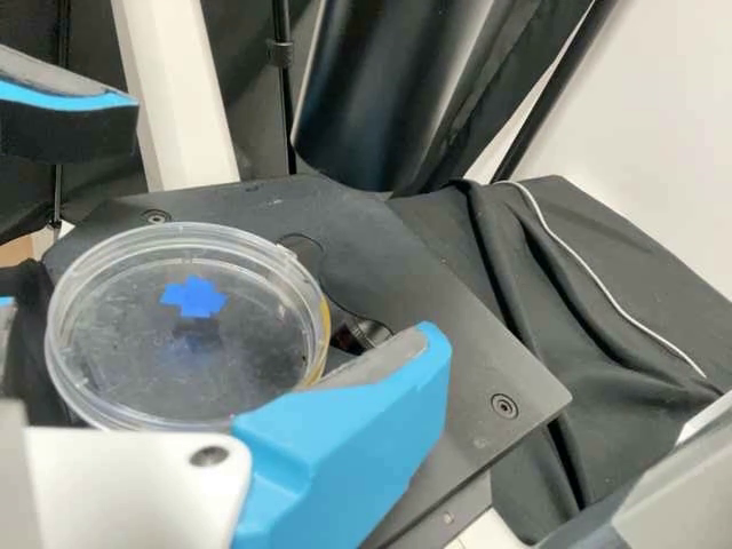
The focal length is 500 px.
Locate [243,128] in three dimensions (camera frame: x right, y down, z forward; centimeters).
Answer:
(-25.7, -29.5, 101.0)

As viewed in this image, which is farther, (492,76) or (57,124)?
(492,76)

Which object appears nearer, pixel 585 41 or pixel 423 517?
pixel 423 517

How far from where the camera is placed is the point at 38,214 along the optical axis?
110.3 cm

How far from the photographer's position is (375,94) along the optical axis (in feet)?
0.443

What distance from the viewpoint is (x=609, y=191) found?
803 millimetres

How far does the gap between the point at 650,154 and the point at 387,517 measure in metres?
0.755

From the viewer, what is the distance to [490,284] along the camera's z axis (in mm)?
601

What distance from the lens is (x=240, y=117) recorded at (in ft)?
3.234

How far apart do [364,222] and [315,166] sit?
12.9 centimetres

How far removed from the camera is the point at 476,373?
0.734 ft

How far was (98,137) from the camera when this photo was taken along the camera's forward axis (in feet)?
0.652

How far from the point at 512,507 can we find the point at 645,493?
32.7cm

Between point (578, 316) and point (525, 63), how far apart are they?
45.8 centimetres

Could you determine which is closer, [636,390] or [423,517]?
[423,517]

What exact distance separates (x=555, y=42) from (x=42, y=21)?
76.1 cm

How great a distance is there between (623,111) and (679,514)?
795 millimetres

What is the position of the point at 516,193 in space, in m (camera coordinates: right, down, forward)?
(0.223, -0.123, 0.763)

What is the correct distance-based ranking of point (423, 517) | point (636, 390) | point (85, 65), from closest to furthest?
point (423, 517) < point (636, 390) < point (85, 65)

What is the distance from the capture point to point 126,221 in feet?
0.753

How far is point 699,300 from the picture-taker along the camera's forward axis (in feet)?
2.213

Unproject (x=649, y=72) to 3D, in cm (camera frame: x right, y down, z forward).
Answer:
(40.0, -29.1, 72.5)

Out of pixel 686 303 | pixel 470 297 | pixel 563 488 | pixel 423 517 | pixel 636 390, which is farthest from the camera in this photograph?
pixel 686 303
